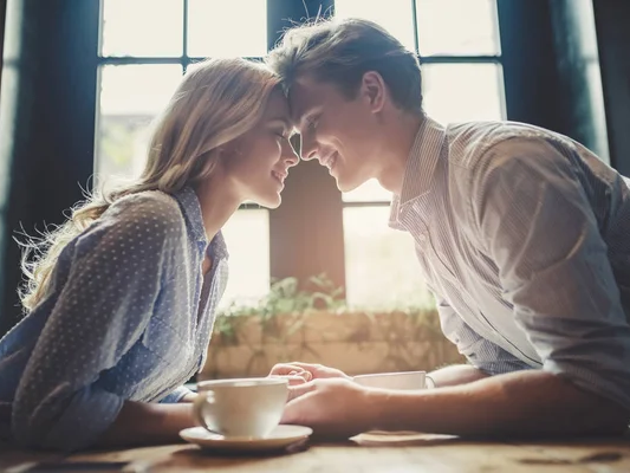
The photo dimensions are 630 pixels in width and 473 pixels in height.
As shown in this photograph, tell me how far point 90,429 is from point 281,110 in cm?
80

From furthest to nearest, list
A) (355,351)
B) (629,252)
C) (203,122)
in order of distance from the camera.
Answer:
1. (355,351)
2. (203,122)
3. (629,252)

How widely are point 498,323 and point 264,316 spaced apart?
788 millimetres

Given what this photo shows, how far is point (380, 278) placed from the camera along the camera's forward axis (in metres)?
2.02

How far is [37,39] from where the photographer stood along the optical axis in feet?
6.44

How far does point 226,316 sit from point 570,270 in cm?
114

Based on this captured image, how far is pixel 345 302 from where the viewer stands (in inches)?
75.9

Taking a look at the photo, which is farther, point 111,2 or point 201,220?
point 111,2

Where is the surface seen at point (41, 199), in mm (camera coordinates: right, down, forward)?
(-844, -115, 1902)

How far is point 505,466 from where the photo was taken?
639 mm

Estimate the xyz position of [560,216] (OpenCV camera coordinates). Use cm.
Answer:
(36, -3, 91)

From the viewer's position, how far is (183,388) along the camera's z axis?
138 centimetres

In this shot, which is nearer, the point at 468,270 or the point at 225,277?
the point at 468,270

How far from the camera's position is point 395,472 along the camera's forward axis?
630 mm

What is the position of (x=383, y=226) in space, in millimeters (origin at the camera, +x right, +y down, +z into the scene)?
(227, -33, 2035)

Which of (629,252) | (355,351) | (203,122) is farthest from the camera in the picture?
(355,351)

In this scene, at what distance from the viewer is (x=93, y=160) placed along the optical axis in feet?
6.44

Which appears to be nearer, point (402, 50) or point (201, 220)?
point (201, 220)

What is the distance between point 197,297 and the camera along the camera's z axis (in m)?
1.18

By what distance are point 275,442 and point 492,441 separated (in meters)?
0.29

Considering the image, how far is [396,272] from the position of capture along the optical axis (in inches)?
80.3

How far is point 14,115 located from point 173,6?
0.64 meters

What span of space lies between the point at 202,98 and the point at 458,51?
1.18m
